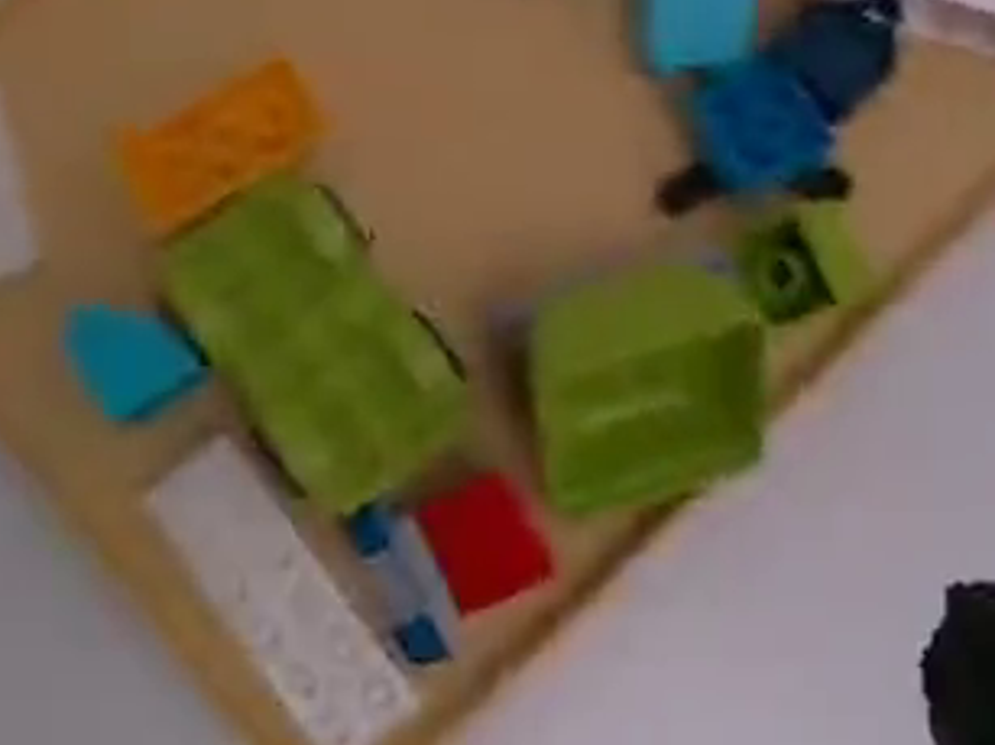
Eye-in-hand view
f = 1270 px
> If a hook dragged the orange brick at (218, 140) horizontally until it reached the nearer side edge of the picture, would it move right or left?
left
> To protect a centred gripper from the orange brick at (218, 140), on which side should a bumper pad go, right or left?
left
